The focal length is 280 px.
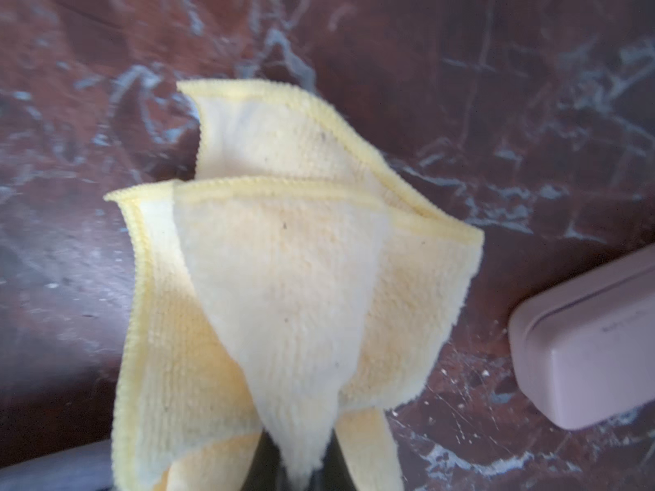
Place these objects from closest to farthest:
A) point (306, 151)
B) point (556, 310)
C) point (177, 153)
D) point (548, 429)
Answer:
point (306, 151), point (177, 153), point (556, 310), point (548, 429)

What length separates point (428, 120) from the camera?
0.13 meters

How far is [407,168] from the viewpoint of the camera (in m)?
0.14

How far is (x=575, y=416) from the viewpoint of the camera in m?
0.17

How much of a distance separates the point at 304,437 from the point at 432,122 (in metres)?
0.13

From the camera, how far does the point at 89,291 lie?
0.11 m

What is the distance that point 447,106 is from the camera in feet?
0.44

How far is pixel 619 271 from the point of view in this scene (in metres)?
0.17

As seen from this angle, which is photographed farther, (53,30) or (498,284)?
(498,284)

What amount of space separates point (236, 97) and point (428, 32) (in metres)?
0.09

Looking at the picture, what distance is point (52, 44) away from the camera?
0.287 ft

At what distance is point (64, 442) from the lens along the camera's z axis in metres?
0.12

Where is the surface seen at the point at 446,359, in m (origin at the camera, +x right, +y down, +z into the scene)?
(0.070, 0.064, 0.174)

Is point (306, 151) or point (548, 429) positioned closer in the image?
point (306, 151)

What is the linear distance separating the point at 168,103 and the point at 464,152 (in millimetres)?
134

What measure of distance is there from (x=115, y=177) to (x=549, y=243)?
0.727ft

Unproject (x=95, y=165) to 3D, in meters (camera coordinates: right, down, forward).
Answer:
(-0.092, -0.030, 0.100)

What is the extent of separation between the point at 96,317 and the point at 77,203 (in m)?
0.05

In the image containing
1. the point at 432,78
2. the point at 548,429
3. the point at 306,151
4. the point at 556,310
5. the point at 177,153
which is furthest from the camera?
the point at 548,429

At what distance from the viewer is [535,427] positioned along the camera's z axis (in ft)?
0.70

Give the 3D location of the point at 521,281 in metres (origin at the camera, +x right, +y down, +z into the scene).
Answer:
(0.111, 0.020, 0.173)

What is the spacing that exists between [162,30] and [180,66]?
0.01 metres

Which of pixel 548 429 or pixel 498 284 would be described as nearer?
pixel 498 284
